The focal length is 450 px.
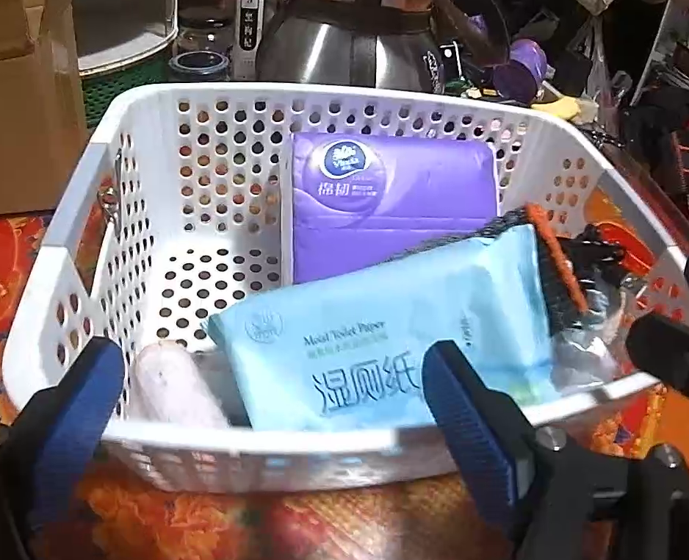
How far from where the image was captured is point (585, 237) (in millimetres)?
221

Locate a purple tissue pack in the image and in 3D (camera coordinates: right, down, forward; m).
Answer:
(395, 198), at (0.027, -0.042, 0.229)

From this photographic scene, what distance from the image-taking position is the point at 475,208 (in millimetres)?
241

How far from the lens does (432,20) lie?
0.982 feet

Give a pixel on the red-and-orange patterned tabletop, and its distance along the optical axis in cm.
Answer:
(210,550), 18.7 cm

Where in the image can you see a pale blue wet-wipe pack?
(358, 353)

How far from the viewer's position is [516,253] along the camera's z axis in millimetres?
189

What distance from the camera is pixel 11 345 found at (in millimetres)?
107

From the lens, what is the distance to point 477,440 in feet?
0.288

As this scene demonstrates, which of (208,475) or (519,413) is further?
(208,475)

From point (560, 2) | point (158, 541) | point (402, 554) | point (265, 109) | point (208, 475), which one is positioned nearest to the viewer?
point (208, 475)

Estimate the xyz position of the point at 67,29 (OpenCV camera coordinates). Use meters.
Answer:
(-0.216, -0.197, 0.267)

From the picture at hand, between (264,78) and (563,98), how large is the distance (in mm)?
449

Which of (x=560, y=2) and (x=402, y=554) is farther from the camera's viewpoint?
(x=560, y=2)

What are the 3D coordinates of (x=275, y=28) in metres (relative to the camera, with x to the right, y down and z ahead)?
(-0.050, -0.201, 0.319)

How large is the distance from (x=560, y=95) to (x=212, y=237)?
0.570 m

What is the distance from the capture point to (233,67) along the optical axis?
0.451 meters

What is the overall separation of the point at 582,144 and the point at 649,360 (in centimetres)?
20.0

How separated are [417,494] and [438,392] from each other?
0.485 feet

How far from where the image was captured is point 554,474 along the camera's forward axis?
0.228ft
